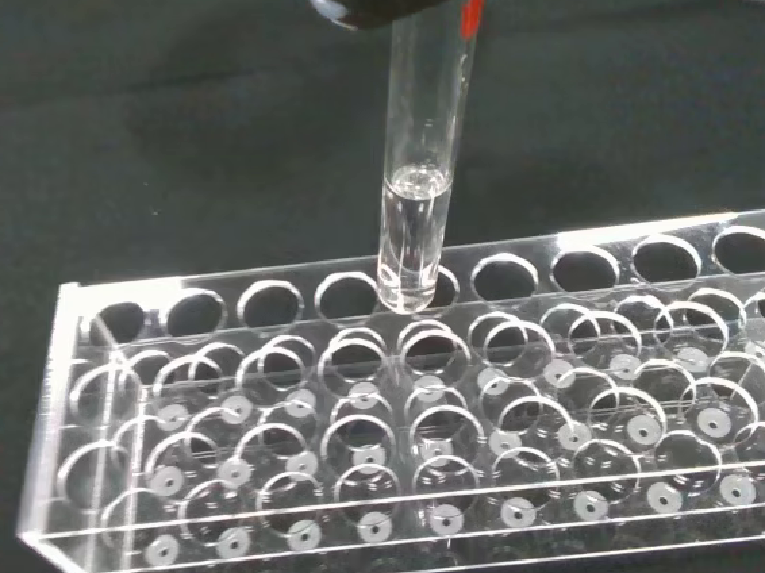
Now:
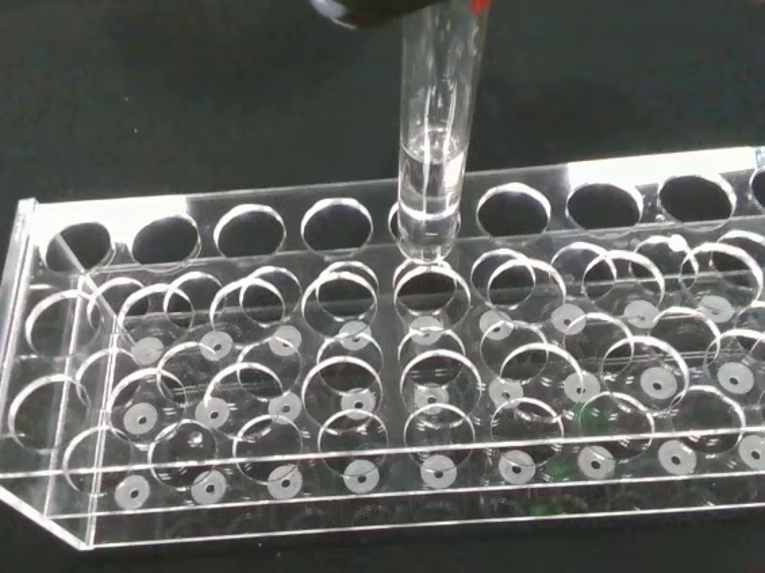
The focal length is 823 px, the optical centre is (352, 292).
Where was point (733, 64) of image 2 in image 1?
[698, 136]
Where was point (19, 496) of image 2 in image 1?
[66, 554]
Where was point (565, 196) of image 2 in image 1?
[549, 263]
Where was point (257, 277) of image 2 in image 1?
[276, 345]
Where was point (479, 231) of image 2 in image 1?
[474, 297]
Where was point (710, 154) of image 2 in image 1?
[676, 222]
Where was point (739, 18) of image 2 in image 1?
[702, 93]
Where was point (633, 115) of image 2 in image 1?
[609, 185]
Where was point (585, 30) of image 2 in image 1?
[562, 109]
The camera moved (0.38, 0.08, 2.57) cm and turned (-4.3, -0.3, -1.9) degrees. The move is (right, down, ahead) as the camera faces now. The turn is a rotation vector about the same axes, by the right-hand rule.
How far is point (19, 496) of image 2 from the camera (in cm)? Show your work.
Match in image 1: (66, 554)
Lens distortion: small
With the camera's turn undone = (66, 554) rotated by (4.3, 0.3, 1.9) degrees = (69, 478)
Parallax in x = 69 - 19 = 50 px
Pixels from centre = 69 - 352 = -283 px
Depth = (focal length · move right - pixels from centre · move ahead) / parallax = (823 · 0.38 - (-283) · 2.57) / 50 = (312.74 - (-727.31)) / 50 = 1040.05 / 50 = 20.8 cm
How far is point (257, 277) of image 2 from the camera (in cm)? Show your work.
Match in image 1: (276, 345)
Lens distortion: small
With the camera's turn undone = (276, 345) rotated by (4.3, 0.3, 1.9) degrees = (280, 281)
Parallax in x = 280 - 257 = 23 px
Pixels from centre = 280 - 352 = -72 px
Depth = (focal length · move right - pixels from centre · move ahead) / parallax = (823 · 0.38 - (-72) · 2.57) / 23 = (312.74 - (-185.04)) / 23 = 497.78 / 23 = 21.6 cm
